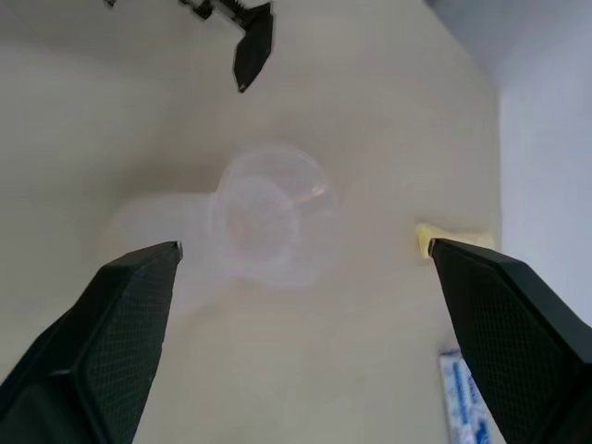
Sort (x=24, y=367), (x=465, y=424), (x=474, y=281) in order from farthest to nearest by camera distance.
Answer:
(x=465, y=424) > (x=474, y=281) > (x=24, y=367)

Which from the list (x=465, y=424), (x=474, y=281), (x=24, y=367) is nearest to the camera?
(x=24, y=367)

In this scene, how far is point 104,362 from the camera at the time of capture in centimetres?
6.0

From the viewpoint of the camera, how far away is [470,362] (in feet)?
0.263

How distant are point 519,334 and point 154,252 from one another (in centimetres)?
7.7

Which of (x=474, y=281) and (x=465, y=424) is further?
(x=465, y=424)

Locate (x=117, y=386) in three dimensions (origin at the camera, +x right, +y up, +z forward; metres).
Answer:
(-0.031, -0.029, 0.064)

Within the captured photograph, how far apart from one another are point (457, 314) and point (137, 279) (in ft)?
0.241

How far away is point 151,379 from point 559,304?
82 mm

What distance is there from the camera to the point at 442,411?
0.474 metres

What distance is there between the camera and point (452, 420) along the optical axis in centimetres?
46.9

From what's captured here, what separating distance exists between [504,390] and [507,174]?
2.528 ft

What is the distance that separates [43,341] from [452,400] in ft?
1.726

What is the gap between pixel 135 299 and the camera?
0.235 feet

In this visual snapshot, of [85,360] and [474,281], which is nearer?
[85,360]

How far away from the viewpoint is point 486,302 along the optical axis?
75 mm

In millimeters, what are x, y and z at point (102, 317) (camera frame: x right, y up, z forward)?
(-32, -16, 62)

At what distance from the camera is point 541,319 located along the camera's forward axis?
0.061 metres

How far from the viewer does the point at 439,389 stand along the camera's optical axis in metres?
0.475

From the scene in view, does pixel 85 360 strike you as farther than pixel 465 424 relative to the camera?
No

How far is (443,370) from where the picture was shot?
478 millimetres

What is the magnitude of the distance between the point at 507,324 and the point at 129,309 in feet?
0.235

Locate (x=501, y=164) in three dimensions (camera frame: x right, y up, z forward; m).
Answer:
(0.419, 0.115, 0.719)
